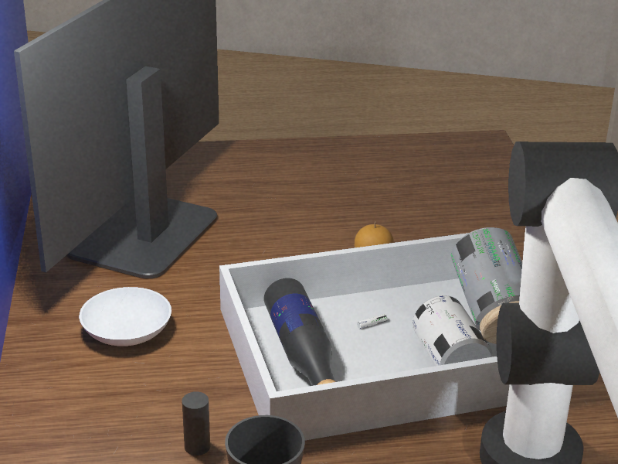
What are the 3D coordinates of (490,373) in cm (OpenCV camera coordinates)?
(22.8, 17.8, 141.6)

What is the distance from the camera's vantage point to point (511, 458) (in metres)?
1.32

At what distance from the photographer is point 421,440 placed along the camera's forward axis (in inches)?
54.84

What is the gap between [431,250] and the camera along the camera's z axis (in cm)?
166.0

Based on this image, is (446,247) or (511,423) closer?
(511,423)

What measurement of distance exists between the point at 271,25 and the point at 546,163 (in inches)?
121.50

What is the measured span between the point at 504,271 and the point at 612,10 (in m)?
2.66

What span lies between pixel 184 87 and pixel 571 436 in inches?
32.90

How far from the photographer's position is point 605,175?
1166mm

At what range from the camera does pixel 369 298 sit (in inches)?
65.06

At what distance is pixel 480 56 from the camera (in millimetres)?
4042

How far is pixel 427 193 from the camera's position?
1.93m

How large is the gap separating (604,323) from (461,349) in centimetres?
41.4

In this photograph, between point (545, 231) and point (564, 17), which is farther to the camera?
point (564, 17)

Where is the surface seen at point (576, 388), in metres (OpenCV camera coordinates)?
(0.352, 0.206, 1.485)

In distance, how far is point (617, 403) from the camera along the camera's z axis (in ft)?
3.29

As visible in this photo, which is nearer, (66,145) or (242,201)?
(66,145)

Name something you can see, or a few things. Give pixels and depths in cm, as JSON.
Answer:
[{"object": "battery", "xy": [371, 321], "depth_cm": 158.7}, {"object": "cylinder", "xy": [196, 423], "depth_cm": 133.7}]
